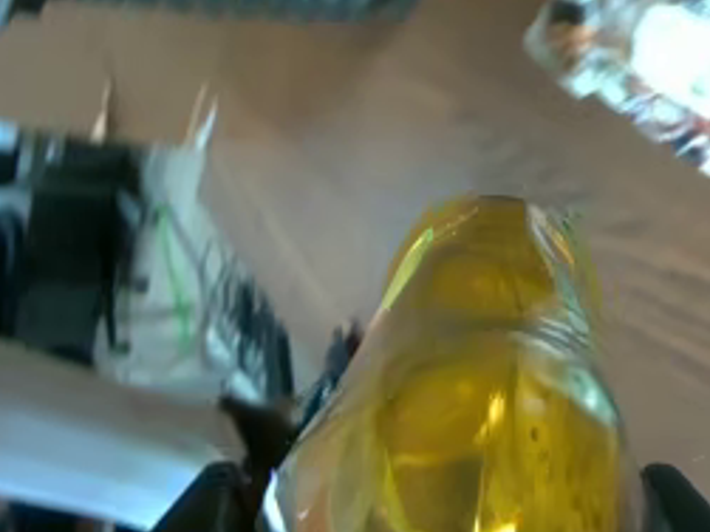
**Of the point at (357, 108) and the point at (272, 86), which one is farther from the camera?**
The point at (272, 86).

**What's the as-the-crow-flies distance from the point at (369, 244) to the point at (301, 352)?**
5.7 in.

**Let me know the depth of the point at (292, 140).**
33.5 in.

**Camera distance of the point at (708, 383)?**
16.8 in.

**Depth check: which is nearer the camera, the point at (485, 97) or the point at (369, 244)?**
The point at (485, 97).

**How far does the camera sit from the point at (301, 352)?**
32.3 in.

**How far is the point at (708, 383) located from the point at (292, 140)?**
20.1 in.

